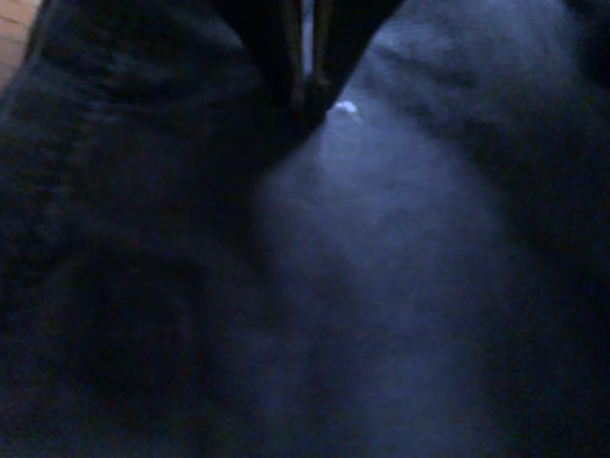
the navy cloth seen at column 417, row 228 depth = 10 centimeters
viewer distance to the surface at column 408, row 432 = 8 centimeters
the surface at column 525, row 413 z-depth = 9 centimeters
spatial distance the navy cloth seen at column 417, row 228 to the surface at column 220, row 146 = 5 centimeters
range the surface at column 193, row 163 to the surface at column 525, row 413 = 9 centimeters
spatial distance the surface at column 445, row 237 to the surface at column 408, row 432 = 5 centimeters
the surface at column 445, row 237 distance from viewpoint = 10 centimeters
